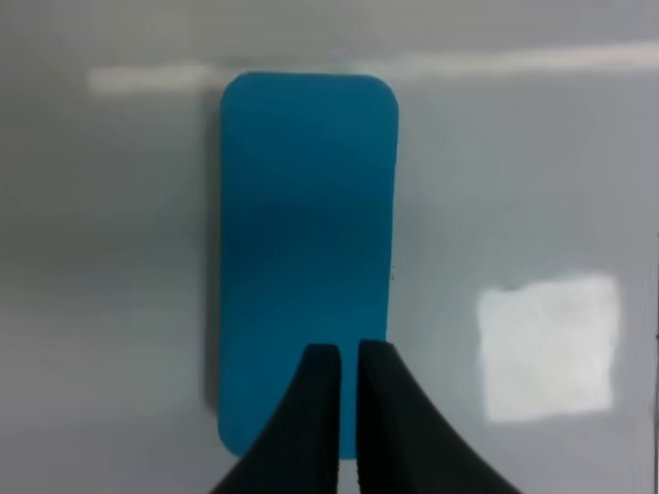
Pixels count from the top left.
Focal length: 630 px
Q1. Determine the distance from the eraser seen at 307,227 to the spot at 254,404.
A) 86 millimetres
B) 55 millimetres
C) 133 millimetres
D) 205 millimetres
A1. B) 55 millimetres

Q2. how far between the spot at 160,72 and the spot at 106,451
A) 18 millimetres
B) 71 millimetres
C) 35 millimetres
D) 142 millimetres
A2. D) 142 millimetres

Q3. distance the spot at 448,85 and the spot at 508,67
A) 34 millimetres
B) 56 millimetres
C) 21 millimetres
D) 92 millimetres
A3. C) 21 millimetres

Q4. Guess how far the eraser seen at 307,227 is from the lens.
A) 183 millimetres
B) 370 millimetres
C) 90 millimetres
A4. A) 183 millimetres

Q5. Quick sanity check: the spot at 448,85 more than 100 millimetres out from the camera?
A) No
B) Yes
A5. B) Yes

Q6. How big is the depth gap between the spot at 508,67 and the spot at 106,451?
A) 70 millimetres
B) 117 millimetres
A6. B) 117 millimetres

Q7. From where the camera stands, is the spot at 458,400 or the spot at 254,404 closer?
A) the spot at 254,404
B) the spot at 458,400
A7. A) the spot at 254,404

